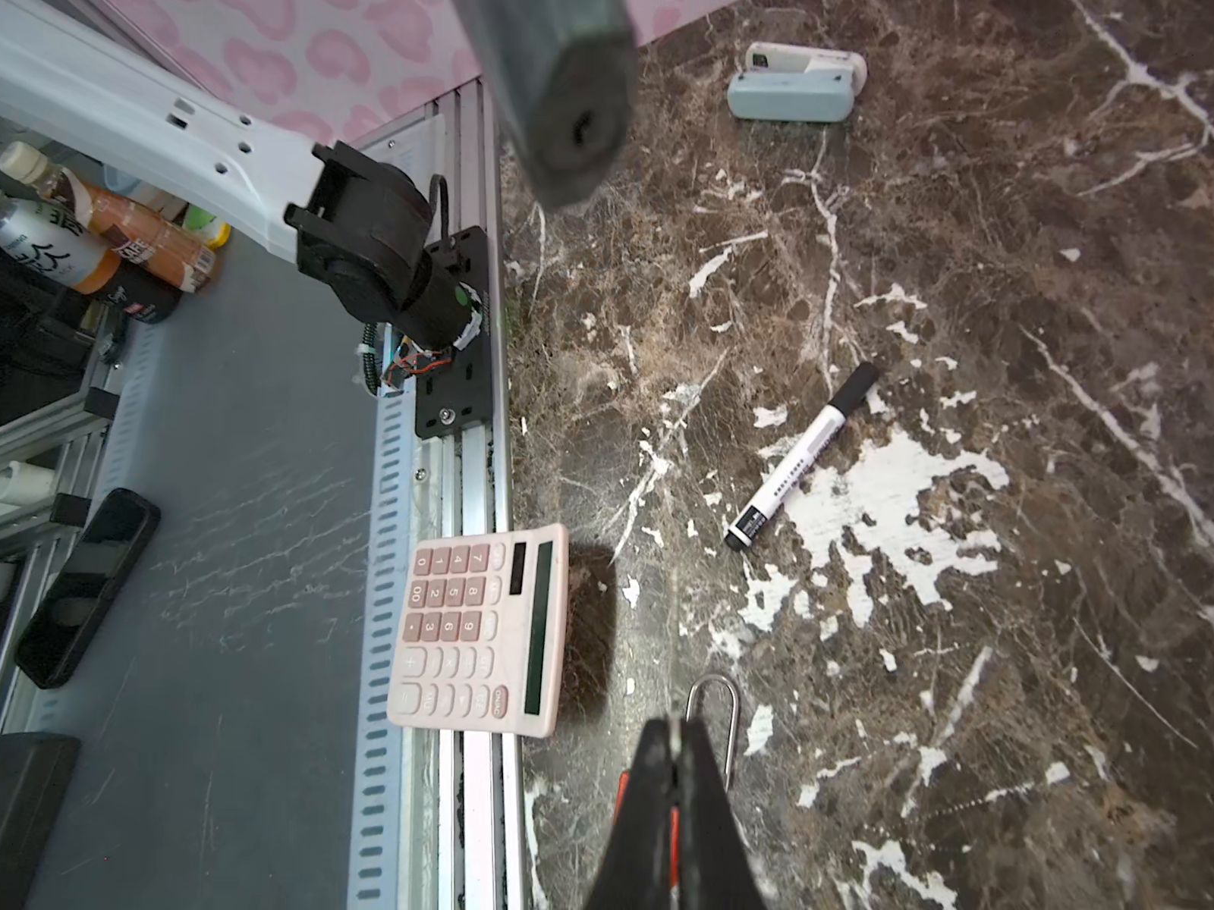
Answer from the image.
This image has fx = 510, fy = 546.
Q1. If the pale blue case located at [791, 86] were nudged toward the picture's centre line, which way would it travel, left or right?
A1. Left

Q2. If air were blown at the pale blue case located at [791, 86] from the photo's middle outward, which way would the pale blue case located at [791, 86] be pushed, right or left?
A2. Right

